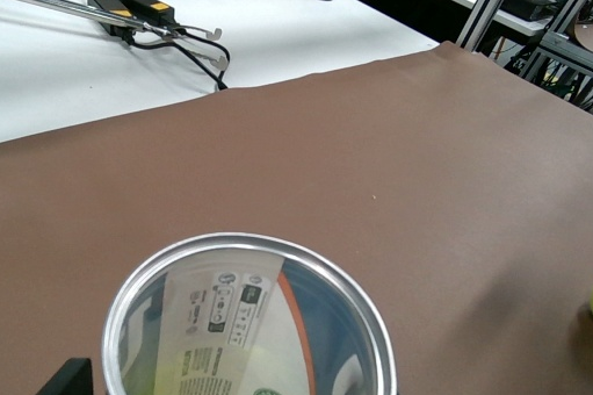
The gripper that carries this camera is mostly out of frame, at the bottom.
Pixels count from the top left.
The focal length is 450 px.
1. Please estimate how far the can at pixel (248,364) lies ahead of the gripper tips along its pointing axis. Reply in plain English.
Projected onto the approach axis, the distance from the fingertips to the can at pixel (248,364) comes to 2.0 cm.
